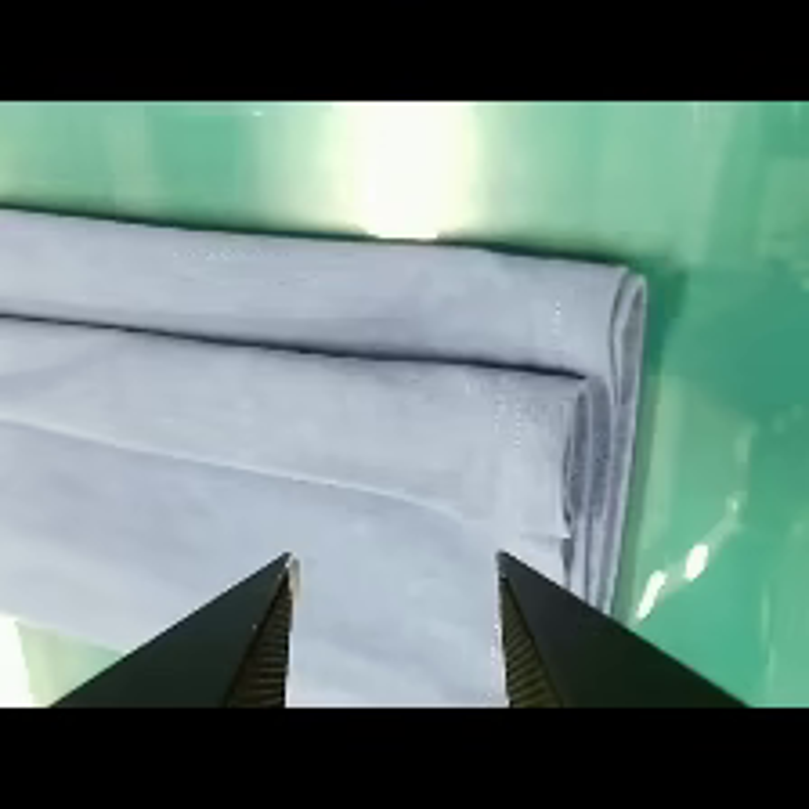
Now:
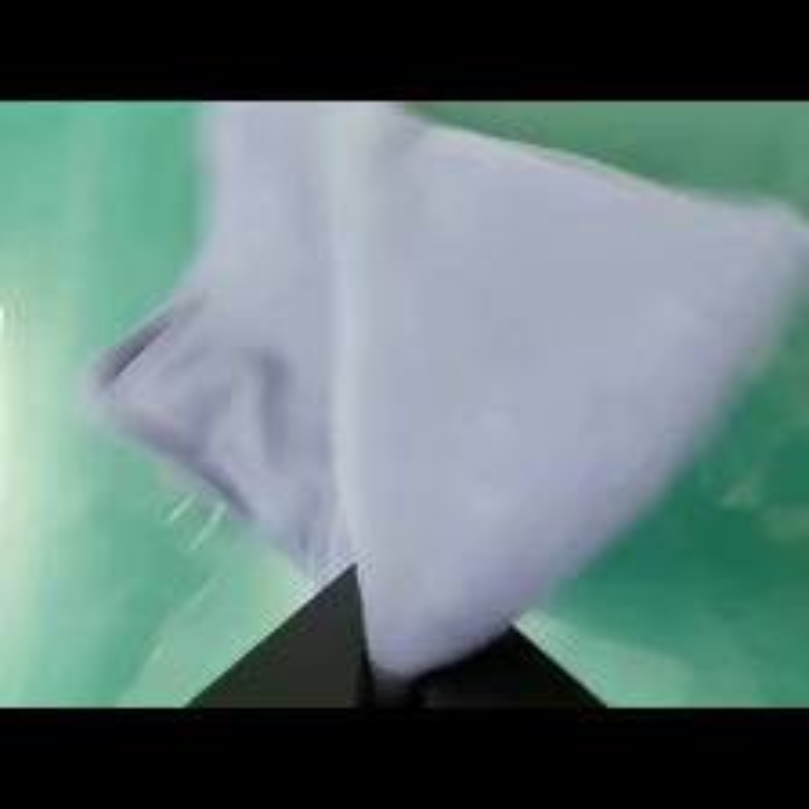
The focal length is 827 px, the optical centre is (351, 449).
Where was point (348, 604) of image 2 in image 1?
on the gripper
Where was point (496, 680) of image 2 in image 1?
on the gripper
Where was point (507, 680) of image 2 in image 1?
on the gripper
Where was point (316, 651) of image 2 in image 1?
on the gripper
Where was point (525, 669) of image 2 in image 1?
on the gripper
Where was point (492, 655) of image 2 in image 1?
on the gripper
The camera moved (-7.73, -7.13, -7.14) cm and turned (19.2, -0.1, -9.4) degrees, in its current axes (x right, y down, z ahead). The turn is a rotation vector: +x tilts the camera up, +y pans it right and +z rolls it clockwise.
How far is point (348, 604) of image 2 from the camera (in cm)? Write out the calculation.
In image 1: it moves with the camera, so can't triangulate
Estimated depth ≈ 13.8 cm
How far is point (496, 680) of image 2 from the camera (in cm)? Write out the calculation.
In image 1: it moves with the camera, so can't triangulate
Estimated depth ≈ 11.0 cm
